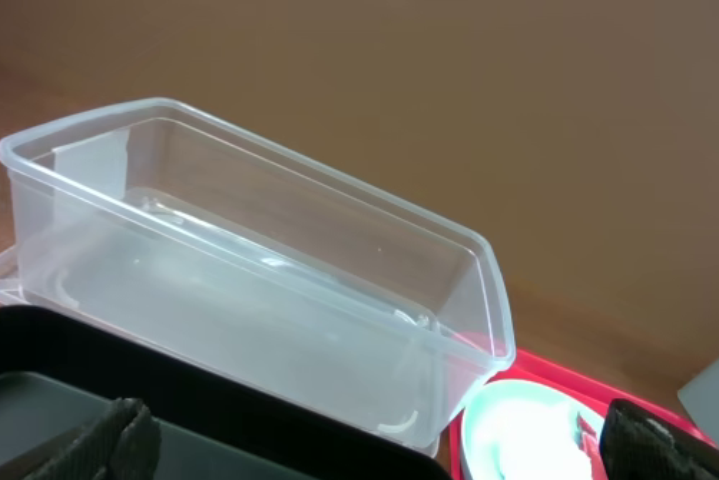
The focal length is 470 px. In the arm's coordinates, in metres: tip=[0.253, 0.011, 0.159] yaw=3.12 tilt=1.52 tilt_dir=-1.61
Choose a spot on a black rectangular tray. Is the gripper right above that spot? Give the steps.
Black rectangular tray: at (27, 371)
Where the gripper would land: below the picture
Offset right in the picture ≈ -0.140 m
Offset up in the picture ≈ 0.124 m
Picture right, in the arm's axes = (cos(yaw), sin(yaw)) = (cos(3.12), sin(3.12)) = (-1.000, 0.022)
Picture up, in the arm's axes = (-sin(yaw), cos(yaw)) = (-0.022, -1.000)
Move = offset right * picture right + offset up * picture up = -0.140 * (-1.000, 0.022) + 0.124 * (-0.022, -1.000) = (0.137, -0.127) m
Goal = tip + move = (0.253, 0.011) + (0.137, -0.127) = (0.390, -0.116) m
Distance to move = sqrt(0.137^2 + (-0.127)^2) = 0.187 m
Lined up (within 0.02 m)? 0.187 >= 0.02, so no
